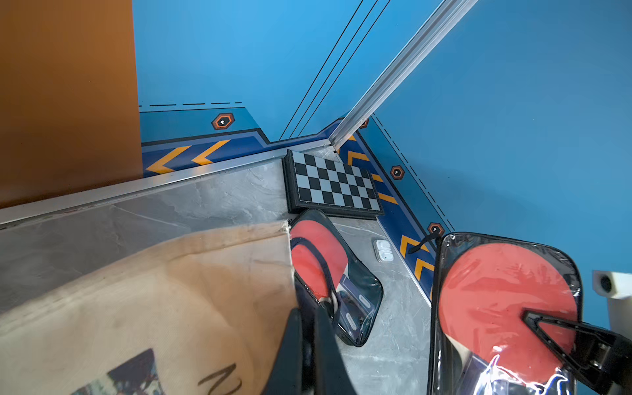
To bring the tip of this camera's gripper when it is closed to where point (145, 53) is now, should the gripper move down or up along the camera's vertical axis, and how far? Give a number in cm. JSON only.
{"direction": "up", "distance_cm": 20.3}

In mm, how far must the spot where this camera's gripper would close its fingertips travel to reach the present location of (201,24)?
317

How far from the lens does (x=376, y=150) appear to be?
0.75 m

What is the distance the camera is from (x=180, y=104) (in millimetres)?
343

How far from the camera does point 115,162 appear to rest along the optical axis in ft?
1.21

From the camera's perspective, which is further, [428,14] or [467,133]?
[467,133]

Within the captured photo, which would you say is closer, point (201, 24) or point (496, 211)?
point (201, 24)

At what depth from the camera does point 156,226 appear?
38.9 centimetres

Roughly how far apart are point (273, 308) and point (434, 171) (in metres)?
0.67

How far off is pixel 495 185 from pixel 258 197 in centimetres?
59.3

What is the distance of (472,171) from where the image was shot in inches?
22.93

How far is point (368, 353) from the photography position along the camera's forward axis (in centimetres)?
49.4

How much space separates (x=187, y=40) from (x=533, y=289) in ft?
1.81

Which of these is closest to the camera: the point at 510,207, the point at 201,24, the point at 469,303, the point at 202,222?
the point at 201,24

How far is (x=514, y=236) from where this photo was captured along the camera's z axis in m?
0.56

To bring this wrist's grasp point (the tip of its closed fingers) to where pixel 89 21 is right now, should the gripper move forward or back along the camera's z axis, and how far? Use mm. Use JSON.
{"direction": "forward", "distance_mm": 111}

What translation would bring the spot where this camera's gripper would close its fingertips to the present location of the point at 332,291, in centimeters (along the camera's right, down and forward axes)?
(5.1, 15.2, 39.4)

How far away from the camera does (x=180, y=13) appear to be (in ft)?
0.79

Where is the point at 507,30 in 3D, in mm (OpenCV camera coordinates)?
(431, -332, 479)

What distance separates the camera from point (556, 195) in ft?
1.62

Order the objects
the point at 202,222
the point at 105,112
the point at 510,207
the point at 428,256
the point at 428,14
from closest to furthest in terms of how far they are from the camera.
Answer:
the point at 105,112 < the point at 202,222 < the point at 428,14 < the point at 510,207 < the point at 428,256

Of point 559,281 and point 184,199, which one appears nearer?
point 559,281

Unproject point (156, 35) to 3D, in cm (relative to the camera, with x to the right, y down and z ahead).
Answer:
(-17.0, -16.6, 24.6)

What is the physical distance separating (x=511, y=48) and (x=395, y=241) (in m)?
0.56

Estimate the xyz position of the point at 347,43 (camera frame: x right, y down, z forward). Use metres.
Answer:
(0.075, -0.279, 0.438)

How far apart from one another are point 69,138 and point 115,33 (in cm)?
16.0

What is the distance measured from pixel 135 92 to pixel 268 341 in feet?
1.11
